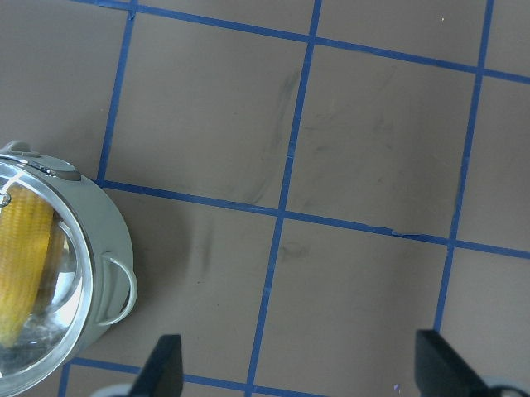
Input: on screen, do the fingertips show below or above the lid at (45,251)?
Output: The fingertips appear below the lid at (45,251) in the image.
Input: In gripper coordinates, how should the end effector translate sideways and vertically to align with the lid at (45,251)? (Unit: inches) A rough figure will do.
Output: Go 10 in left and 1 in down.
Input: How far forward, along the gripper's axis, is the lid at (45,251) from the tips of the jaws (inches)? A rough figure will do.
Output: 11 in in the pointing direction.
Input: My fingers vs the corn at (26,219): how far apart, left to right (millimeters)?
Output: Roughly 271 mm left.
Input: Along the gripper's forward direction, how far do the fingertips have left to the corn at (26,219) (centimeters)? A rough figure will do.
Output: 25 cm.
